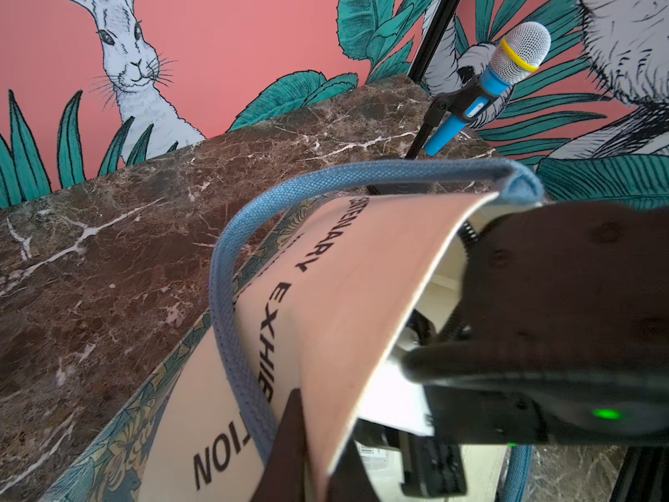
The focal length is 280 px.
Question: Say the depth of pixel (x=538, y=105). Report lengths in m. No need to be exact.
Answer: 0.62 m or so.

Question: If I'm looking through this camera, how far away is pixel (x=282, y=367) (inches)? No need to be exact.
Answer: Around 4 in.

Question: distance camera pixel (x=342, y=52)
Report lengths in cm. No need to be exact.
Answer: Close to 56 cm.

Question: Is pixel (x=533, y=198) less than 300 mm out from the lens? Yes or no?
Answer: Yes.

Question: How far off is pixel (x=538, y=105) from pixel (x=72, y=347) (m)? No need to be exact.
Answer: Just about 0.88 m.

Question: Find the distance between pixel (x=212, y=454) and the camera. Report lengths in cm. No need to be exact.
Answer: About 10 cm.

